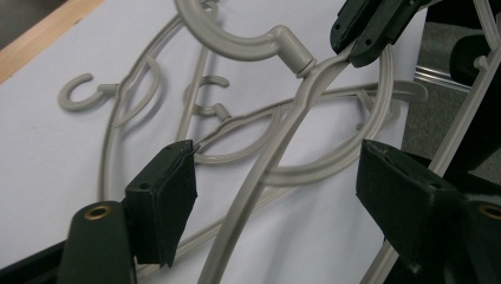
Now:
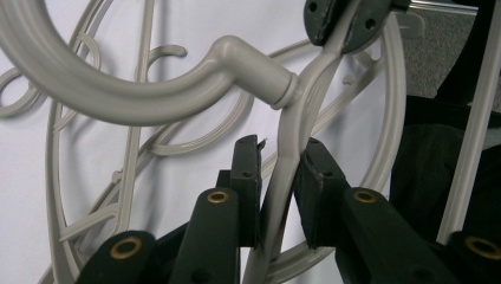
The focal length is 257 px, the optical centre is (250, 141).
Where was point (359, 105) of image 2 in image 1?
hidden
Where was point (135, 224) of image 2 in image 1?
hidden
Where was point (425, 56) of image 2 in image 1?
[433, 125]
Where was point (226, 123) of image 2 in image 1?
[254, 145]
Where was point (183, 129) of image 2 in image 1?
[216, 145]
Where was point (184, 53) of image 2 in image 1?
[227, 84]
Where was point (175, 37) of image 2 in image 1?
[221, 71]
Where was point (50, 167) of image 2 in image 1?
[104, 155]
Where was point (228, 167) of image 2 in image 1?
hidden
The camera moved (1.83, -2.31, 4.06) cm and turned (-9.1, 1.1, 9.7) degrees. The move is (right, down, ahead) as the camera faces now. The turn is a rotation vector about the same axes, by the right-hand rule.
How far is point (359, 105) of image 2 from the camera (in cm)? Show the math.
Match in image 1: hidden, so can't triangulate
Depth by eye ≈ 23.2 cm
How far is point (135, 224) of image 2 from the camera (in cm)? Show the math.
Match in image 1: hidden, so can't triangulate
Depth by eye ≈ 21.6 cm
